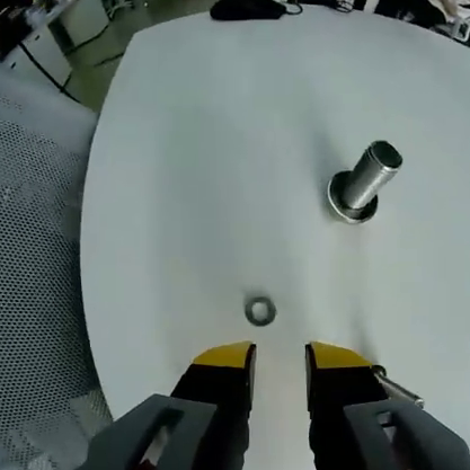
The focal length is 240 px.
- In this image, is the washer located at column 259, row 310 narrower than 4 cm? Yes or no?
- yes
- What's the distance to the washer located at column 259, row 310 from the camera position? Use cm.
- 14.2 cm
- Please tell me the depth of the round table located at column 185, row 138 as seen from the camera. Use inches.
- 6.7 in
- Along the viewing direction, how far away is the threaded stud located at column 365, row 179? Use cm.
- 11.2 cm
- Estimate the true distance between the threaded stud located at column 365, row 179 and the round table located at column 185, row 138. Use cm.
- 14.0 cm
